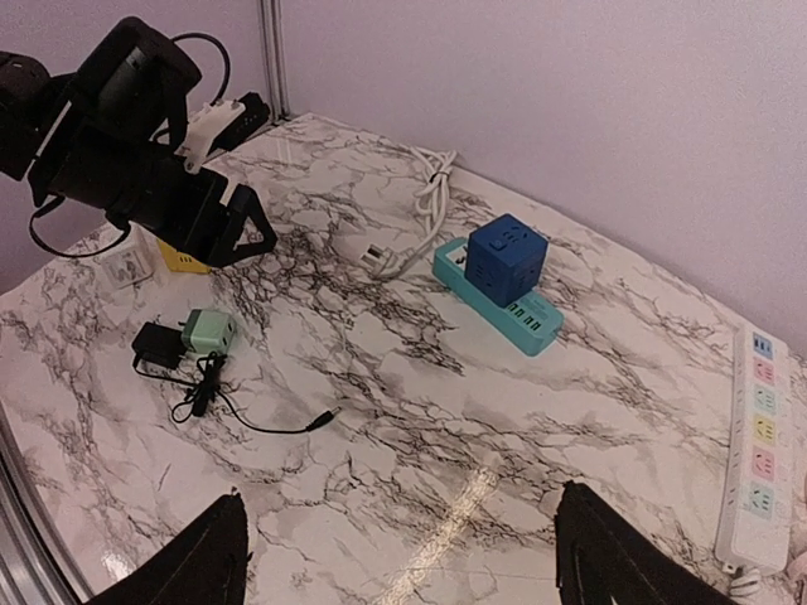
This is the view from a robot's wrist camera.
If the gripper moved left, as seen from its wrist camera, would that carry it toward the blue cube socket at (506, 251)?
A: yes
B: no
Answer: B
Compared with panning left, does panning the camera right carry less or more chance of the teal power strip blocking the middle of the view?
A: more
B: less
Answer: A
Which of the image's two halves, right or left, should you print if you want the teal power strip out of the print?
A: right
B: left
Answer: B
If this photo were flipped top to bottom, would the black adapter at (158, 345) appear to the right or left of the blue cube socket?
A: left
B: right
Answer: A
